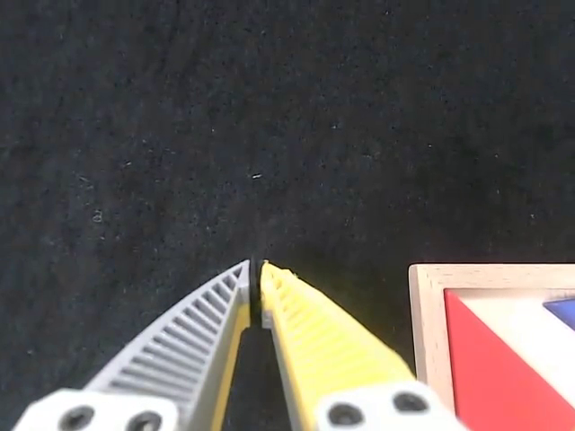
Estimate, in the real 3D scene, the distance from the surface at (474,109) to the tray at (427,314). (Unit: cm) 9.9
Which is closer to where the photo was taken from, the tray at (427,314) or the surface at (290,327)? surface at (290,327)
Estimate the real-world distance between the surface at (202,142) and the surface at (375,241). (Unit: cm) 8.5
